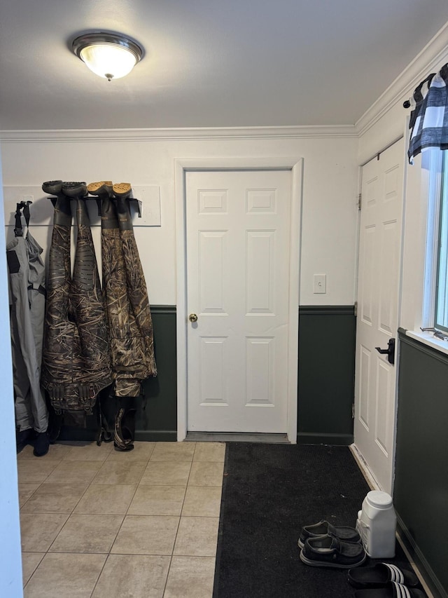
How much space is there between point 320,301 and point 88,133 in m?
2.00

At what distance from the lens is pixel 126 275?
112 inches

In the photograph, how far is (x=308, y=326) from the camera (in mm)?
2941

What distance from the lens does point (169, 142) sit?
2.88 m

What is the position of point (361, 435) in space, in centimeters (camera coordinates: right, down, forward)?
(92, 92, 278)

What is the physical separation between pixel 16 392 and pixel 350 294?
2370 mm

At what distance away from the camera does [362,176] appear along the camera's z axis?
9.07 feet

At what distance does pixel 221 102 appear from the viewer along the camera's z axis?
233cm

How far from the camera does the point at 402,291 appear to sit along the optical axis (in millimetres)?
2049

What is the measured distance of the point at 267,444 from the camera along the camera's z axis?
2.98 m

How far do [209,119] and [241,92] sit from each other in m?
0.50

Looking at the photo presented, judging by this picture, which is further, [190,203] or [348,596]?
[190,203]

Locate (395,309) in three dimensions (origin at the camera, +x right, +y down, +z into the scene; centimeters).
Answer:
(89, 5, 216)

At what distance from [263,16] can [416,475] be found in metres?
1.98

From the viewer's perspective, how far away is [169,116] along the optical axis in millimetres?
2570

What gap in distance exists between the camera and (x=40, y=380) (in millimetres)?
2832

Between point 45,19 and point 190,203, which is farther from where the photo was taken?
point 190,203

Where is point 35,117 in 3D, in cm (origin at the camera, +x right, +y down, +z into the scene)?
(-118, -113, 258)

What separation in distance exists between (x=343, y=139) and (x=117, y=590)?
283 centimetres

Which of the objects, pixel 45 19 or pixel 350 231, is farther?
pixel 350 231

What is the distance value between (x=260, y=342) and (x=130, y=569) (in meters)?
1.65
